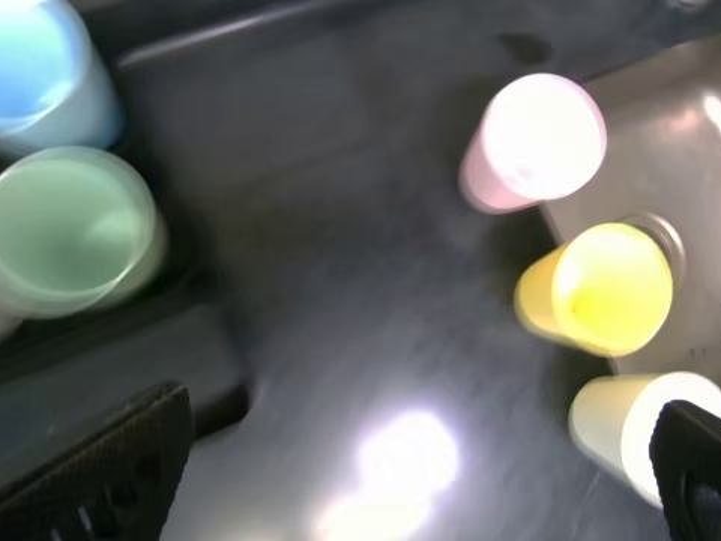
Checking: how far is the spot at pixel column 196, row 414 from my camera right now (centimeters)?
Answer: Somewhere near 32.3 cm.
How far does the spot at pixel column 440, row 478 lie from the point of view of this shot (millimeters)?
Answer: Close to 334 mm.
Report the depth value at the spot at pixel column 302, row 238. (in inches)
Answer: I'd say 13.9 in.
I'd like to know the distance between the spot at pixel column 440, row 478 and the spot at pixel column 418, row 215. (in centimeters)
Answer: About 18.9 cm, straight-line.
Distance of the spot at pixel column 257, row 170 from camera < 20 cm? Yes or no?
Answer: no
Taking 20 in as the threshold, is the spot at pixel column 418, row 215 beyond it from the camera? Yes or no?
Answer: no
